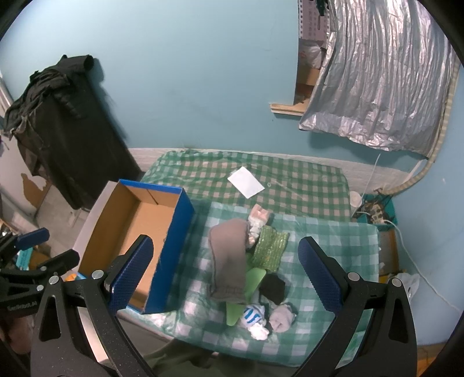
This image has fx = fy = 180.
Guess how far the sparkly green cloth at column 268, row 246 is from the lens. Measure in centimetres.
Estimated at 41.3 cm.
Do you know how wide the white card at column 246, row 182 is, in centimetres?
The white card at column 246, row 182: about 11.8 cm.
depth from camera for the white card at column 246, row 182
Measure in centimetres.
Close to 95.4 cm.
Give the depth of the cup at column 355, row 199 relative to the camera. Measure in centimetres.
It's about 92.8 cm away.
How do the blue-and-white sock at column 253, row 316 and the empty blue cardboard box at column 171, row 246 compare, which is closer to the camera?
The blue-and-white sock is nearer.
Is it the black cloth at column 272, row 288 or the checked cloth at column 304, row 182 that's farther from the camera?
The checked cloth sits farther back.
